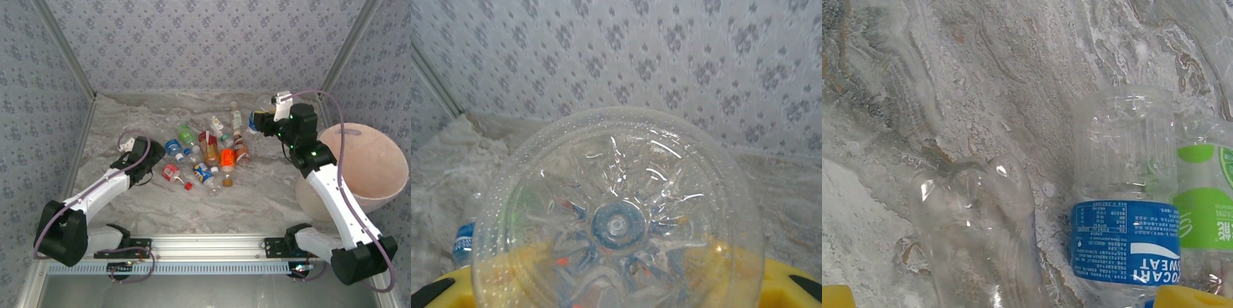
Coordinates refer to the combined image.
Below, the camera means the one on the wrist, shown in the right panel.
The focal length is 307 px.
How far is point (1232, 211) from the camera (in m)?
0.206
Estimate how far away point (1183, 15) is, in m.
0.315
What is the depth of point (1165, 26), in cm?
30.0
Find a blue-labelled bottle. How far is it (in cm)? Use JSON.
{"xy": [1128, 250], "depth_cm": 16.6}
